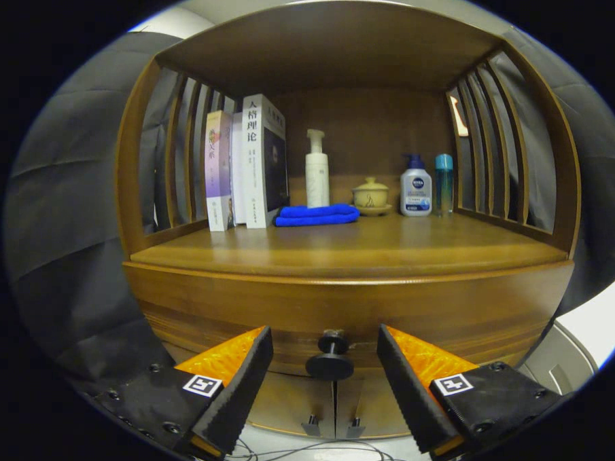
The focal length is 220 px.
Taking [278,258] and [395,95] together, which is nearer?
[278,258]

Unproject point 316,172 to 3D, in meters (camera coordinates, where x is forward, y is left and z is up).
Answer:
(0.387, -0.014, 0.120)

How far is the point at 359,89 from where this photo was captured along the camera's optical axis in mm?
425

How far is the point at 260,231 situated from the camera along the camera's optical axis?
12.87 inches

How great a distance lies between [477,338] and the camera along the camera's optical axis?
0.452 feet

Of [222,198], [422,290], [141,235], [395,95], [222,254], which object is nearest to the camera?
[422,290]

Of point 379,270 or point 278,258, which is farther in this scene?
point 278,258

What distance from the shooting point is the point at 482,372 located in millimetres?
50

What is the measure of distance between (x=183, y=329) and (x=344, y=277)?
0.639 ft

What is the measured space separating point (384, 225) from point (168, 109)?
1050 millimetres

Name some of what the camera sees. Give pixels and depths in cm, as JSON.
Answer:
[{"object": "blue cloth", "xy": [317, 215], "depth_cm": 34.9}, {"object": "white pump bottle", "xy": [317, 169], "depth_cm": 38.6}, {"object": "table", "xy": [365, 250], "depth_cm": 20.1}, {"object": "drawer knob", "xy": [330, 359], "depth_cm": 12.4}, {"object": "lidded cup", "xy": [371, 195], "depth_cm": 38.4}]

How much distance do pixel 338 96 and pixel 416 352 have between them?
566 mm

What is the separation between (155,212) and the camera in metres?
0.74

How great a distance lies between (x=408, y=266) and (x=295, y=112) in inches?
19.18

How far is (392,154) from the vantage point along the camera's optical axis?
17.57 inches

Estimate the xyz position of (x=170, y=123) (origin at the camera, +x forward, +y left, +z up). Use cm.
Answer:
(27.3, 23.0, 20.5)

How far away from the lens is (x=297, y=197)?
0.50 m

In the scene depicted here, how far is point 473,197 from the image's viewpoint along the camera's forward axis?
35.4 cm
